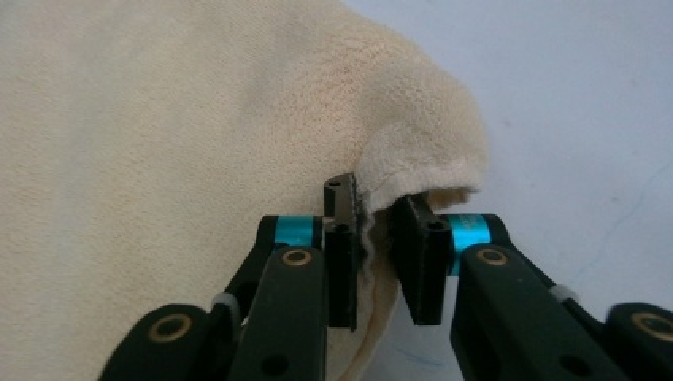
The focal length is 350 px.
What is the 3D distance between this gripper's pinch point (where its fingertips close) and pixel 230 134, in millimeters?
51

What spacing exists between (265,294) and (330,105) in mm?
69

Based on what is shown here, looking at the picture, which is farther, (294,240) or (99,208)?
(99,208)

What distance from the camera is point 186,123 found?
12.2 cm

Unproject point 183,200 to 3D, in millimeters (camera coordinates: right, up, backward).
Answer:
(-49, -3, -111)

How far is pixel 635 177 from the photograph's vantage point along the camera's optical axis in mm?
107

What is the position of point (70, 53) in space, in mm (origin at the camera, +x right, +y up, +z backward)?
(-123, 63, -159)

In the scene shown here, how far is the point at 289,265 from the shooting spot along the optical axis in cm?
6.8

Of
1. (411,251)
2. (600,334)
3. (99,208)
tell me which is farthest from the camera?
(99,208)

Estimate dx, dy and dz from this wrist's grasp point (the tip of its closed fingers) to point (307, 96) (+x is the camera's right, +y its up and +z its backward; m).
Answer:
(-0.018, 0.037, 0.000)

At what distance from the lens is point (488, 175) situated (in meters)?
0.102

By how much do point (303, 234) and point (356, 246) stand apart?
1.3cm

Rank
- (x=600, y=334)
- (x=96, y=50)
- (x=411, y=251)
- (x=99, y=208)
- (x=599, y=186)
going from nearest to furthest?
(x=600, y=334), (x=411, y=251), (x=599, y=186), (x=99, y=208), (x=96, y=50)

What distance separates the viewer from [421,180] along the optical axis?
0.299ft

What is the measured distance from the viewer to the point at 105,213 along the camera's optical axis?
0.421ft

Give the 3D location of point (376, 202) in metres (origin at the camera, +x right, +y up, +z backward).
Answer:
(0.011, -0.003, -0.093)

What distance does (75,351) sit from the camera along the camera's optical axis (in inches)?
4.42

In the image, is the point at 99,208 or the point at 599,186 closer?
the point at 599,186

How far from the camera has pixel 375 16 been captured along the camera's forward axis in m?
0.145

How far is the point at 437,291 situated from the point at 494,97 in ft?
0.263

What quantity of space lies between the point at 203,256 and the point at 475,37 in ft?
0.421

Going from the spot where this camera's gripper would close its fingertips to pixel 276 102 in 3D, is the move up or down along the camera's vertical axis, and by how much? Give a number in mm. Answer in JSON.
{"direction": "up", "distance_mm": 36}

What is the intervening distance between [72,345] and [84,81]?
0.359 ft

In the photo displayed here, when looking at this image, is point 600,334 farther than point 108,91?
No

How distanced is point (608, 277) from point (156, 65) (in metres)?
0.181

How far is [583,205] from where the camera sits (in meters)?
0.106

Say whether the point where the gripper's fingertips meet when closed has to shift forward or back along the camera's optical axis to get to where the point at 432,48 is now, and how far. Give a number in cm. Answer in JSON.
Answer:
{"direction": "forward", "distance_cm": 2.2}
